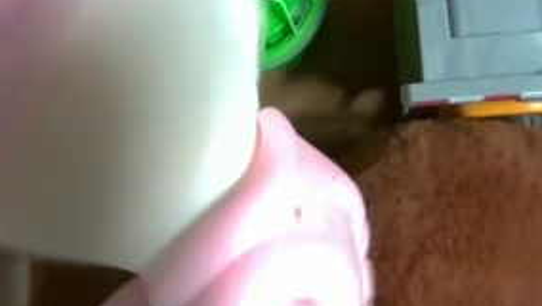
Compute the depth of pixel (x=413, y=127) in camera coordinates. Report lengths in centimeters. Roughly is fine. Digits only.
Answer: 16
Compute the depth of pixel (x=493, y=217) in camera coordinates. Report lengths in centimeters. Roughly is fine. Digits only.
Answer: 13
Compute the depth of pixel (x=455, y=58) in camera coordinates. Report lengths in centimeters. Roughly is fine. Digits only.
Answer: 14
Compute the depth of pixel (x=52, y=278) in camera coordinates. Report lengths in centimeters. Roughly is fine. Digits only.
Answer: 12
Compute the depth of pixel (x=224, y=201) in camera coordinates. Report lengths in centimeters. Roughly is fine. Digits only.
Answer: 9
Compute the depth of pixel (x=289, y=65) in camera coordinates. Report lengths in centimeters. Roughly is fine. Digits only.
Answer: 21
